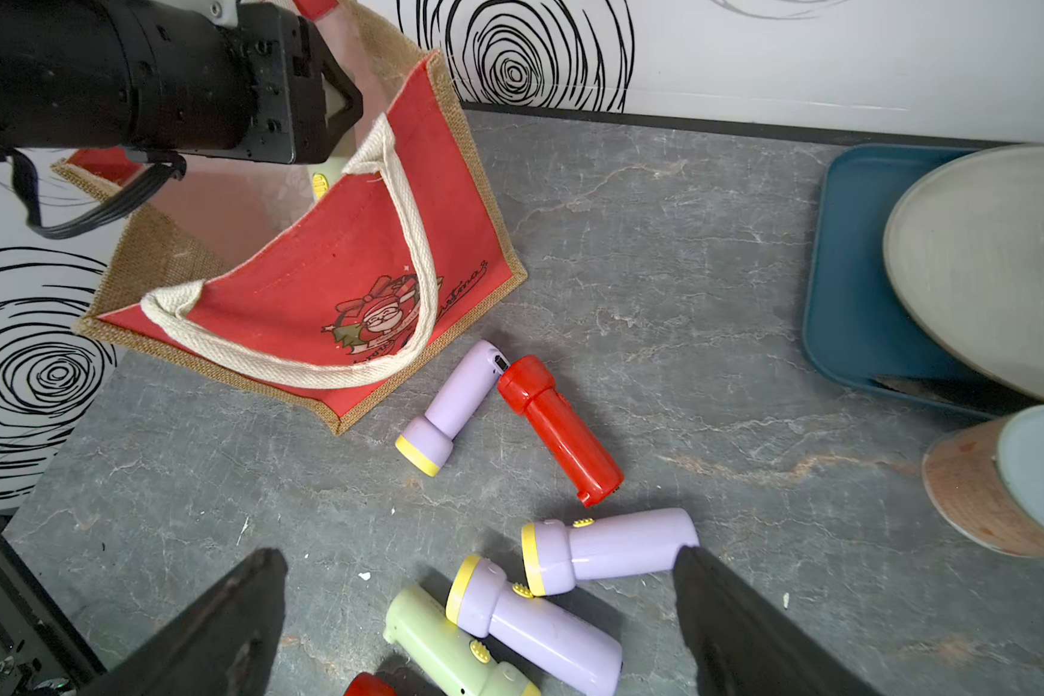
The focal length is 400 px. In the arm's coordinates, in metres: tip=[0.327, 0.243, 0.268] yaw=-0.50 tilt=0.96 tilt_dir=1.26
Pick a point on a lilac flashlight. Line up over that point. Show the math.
Lilac flashlight: at (491, 606)
Where the gripper would land: (561, 563)
Gap right in the image ≈ -0.052 m
Gap up in the image ≈ -0.026 m
Image right, in the arm's axes = (cos(yaw), sin(yaw)) = (cos(-0.50), sin(-0.50)) = (0.878, -0.479)
Image up, in the arm's axes = (-sin(yaw), cos(yaw)) = (0.479, 0.878)
Move = gap right × image right + gap up × image up = -0.052 × (0.878, -0.479) + (-0.026) × (0.479, 0.878) = (-0.058, 0.002) m
New position = tip + move = (0.327, 0.243) + (-0.058, 0.002) = (0.269, 0.245) m
Distance to move = √((-0.058)² + 0.002²) = 0.058 m
Lined up already (within 0.02 m)? 0.058 ≥ 0.02, so no
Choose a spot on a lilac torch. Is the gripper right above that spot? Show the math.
Lilac torch: at (631, 543)
Where the gripper would land: (561, 563)
Gap right in the image ≈ 0.049 m
Gap up in the image ≈ 0.011 m
Image right, in the arm's axes = (cos(yaw), sin(yaw)) = (cos(-0.50), sin(-0.50)) = (0.878, -0.479)
Image up, in the arm's axes = (-sin(yaw), cos(yaw)) = (0.479, 0.878)
Move = gap right × image right + gap up × image up = 0.049 × (0.878, -0.479) + 0.011 × (0.479, 0.878) = (0.048, -0.014) m
New position = tip + move = (0.327, 0.243) + (0.048, -0.014) = (0.375, 0.229) m
Distance to move = √(0.048² + (-0.014)²) = 0.050 m
Lined up (within 0.02 m)? 0.050 ≥ 0.02, so no
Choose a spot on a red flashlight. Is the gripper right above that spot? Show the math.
Red flashlight: at (527, 383)
Where the gripper would land: (561, 563)
Gap right in the image ≈ -0.018 m
Gap up in the image ≈ 0.125 m
Image right, in the arm's axes = (cos(yaw), sin(yaw)) = (cos(-0.50), sin(-0.50)) = (0.878, -0.479)
Image up, in the arm's axes = (-sin(yaw), cos(yaw)) = (0.479, 0.878)
Move = gap right × image right + gap up × image up = -0.018 × (0.878, -0.479) + 0.125 × (0.479, 0.878) = (0.044, 0.118) m
New position = tip + move = (0.327, 0.243) + (0.044, 0.118) = (0.371, 0.361) m
Distance to move = √(0.044² + 0.118²) = 0.126 m
Lined up (within 0.02 m)? 0.126 ≥ 0.02, so no
